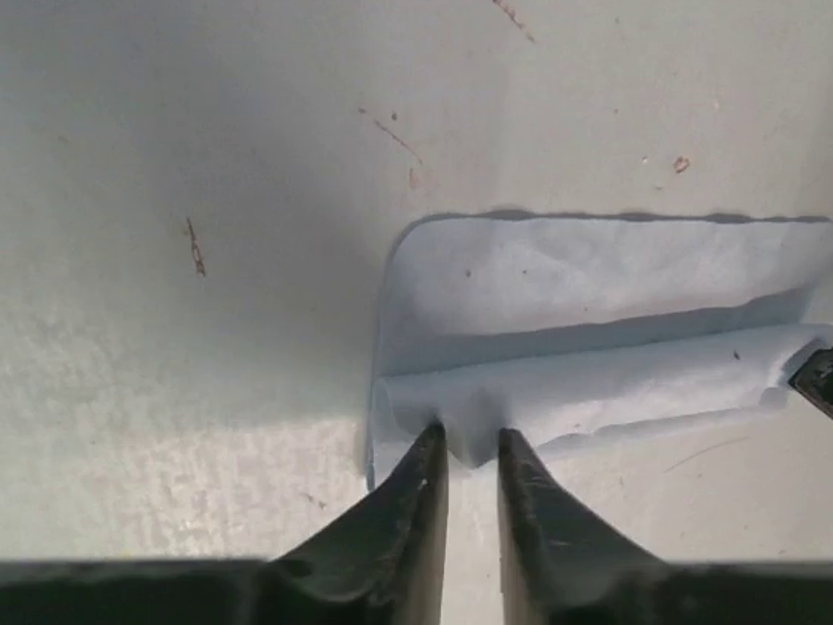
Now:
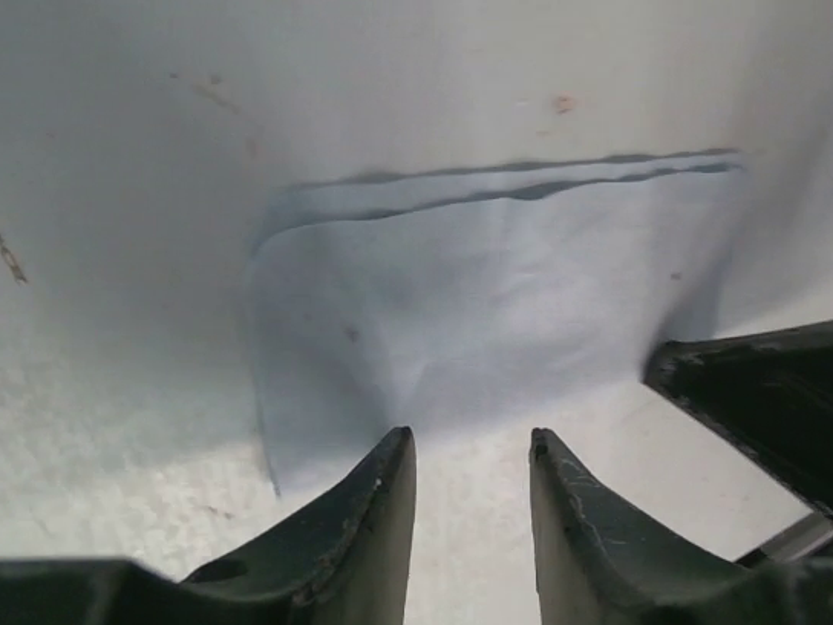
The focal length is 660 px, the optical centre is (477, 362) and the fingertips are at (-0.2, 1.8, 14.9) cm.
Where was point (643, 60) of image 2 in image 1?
[755, 132]
